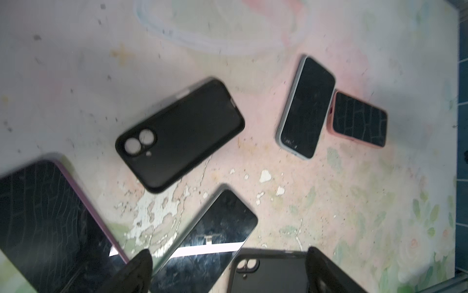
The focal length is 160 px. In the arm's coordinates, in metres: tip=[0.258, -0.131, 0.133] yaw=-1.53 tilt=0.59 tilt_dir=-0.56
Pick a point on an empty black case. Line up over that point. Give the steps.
Empty black case: at (179, 134)
Going straight down, the gripper lands at: (191, 204)
Gap right in the image ≈ -0.015 m
Gap up in the image ≈ 0.082 m
Image right, in the arm's axes = (cos(yaw), sin(yaw)) = (cos(-1.53), sin(-1.53)) = (0.041, -0.999)
Image up, in the arm's axes = (-sin(yaw), cos(yaw)) = (0.999, 0.041)
Move = gap right × image right + gap up × image up = -0.015 × (0.041, -0.999) + 0.082 × (0.999, 0.041) = (0.081, 0.018) m
New position = tip + move = (0.258, -0.131) + (0.081, 0.018) = (0.339, -0.113) m
Distance to move = √(0.081² + 0.018²) = 0.083 m
Lined up to begin with (within 0.02 m)? 0.083 ≥ 0.02, so no
